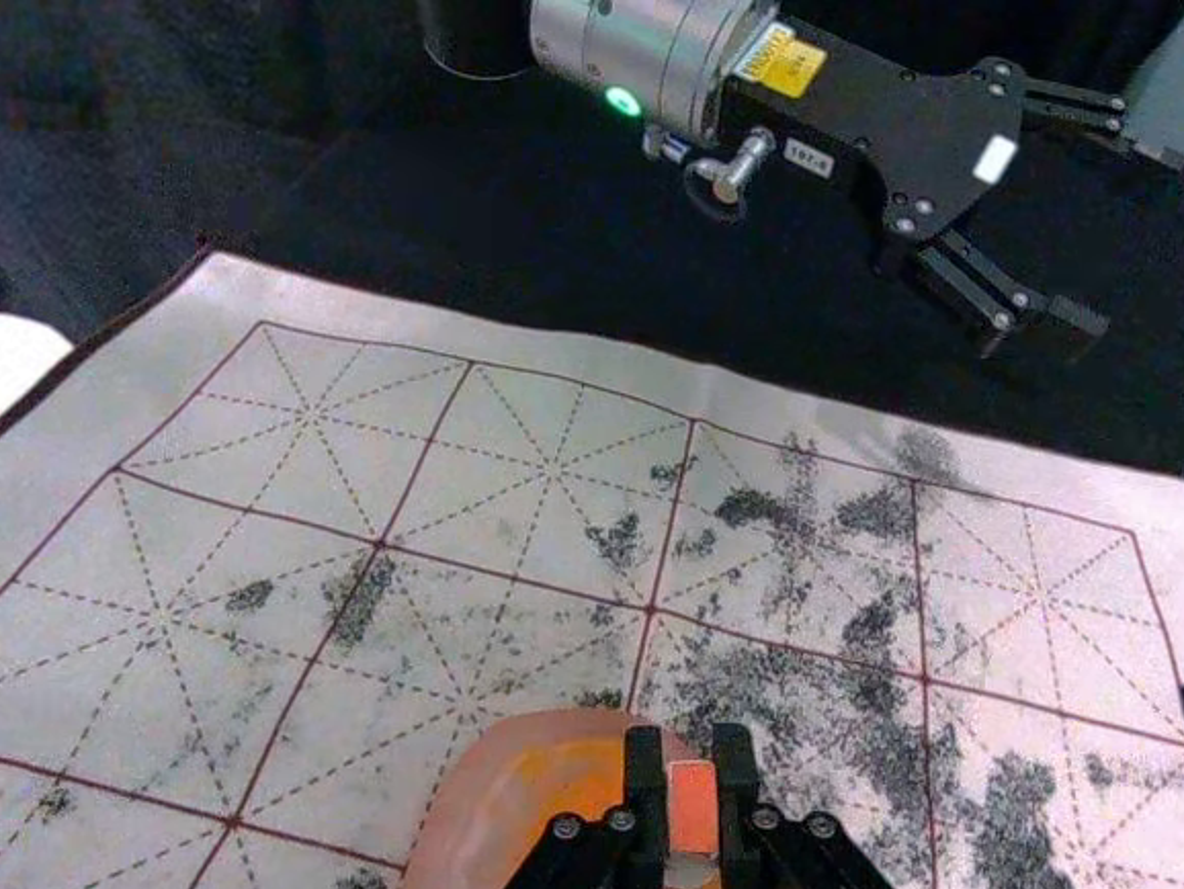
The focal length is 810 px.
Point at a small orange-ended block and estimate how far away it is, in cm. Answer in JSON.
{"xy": [691, 779], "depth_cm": 15.7}
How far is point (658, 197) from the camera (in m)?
0.47
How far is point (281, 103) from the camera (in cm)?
74.7
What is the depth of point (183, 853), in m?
0.21
